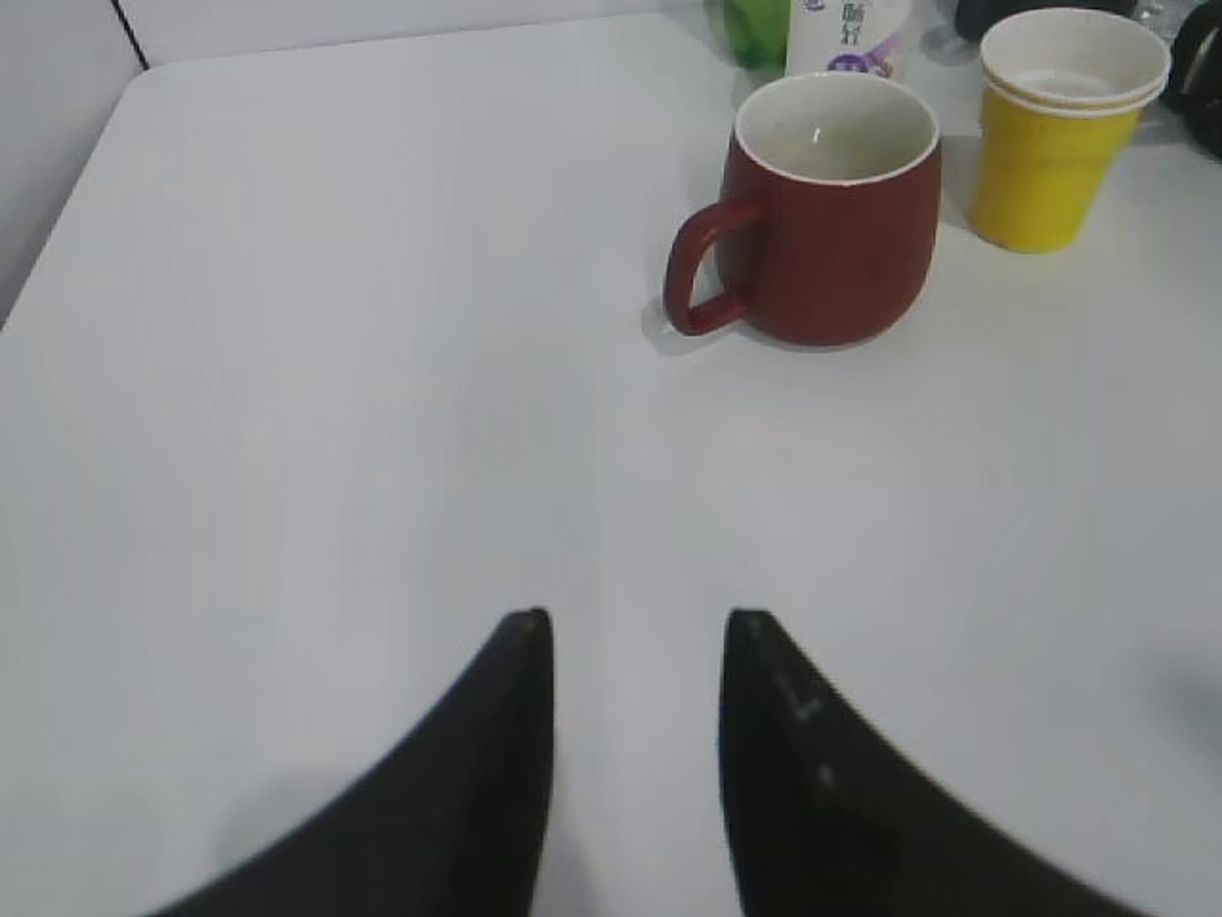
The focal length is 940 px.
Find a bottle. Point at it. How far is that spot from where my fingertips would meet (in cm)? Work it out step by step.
Where the fingertips would meet: pixel (628, 674), depth ≈ 12.0 cm
Bottle: pixel (860, 37), depth ≈ 43.9 cm
Forward = object depth - fingertip depth = 43.9 - 12.0 = 31.9 cm
Right of the fingertips ≈ 11.3 cm
Down from the fingertips ≈ -21.2 cm
Straight-line distance = √(forward² + right² + down²) = √(31.9² + 11.3² + (-21.2)²) = 39.9 cm
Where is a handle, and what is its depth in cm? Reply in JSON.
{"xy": [722, 218], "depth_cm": 35.6}
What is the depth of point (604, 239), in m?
0.457
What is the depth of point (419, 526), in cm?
34.8
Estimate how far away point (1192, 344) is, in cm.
37.8
